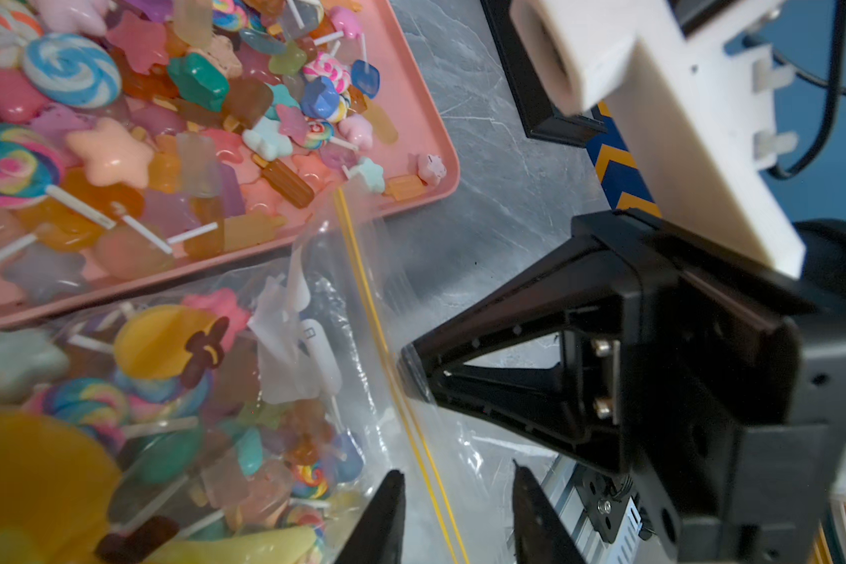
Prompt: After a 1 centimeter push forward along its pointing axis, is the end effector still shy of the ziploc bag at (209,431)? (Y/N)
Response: Y

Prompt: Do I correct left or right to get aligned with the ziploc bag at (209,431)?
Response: Pretty sure it's left.

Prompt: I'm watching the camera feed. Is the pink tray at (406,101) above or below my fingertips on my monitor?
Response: The pink tray at (406,101) appears above the fingertips in the photo.

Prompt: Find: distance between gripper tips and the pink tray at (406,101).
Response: About 268 millimeters.

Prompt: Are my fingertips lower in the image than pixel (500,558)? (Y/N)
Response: N.

